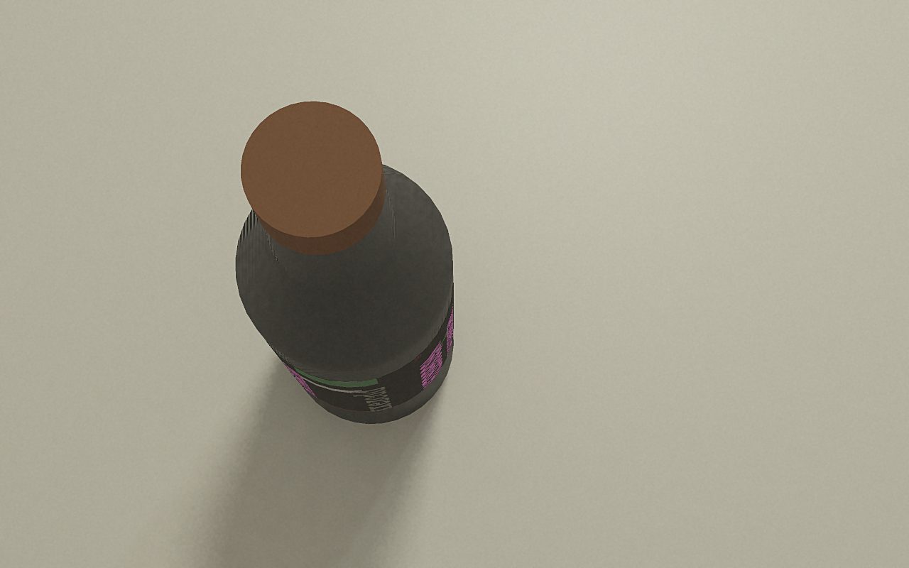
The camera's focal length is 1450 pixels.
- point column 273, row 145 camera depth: 12.1 inches
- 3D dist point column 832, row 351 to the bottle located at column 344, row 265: 10.2 inches
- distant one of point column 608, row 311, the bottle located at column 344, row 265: Point column 608, row 311
